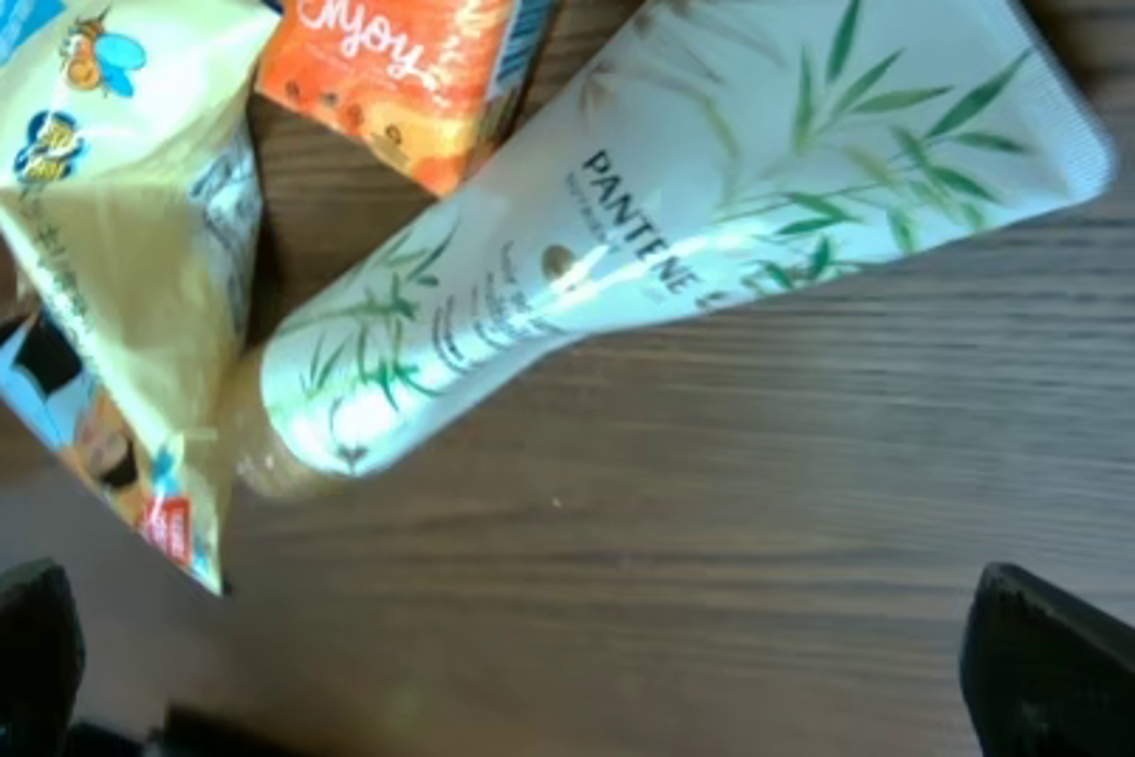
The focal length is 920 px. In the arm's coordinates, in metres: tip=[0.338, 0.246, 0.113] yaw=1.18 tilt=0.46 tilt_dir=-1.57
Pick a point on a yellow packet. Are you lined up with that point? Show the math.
Yellow packet: at (108, 12)
Spot straight below the gripper: (722, 233)
Offset right in the image ≈ -0.122 m
Offset up in the image ≈ 0.025 m
Image right, in the arm's axes = (cos(yaw), sin(yaw)) = (cos(1.18), sin(1.18)) = (0.381, 0.925)
Image up, in the arm's axes = (-sin(yaw), cos(yaw)) = (-0.925, 0.381)
Move = offset right × image right + offset up × image up = -0.122 × (0.381, 0.925) + 0.025 × (-0.925, 0.381) = (-0.070, -0.103) m
Goal = tip + move = (0.338, 0.246) + (-0.070, -0.103) = (0.268, 0.143) m
Length of the move = √((-0.070)² + (-0.103)²) = 0.125 m
Lined up (within 0.02 m)? 0.125 ≥ 0.02, so no
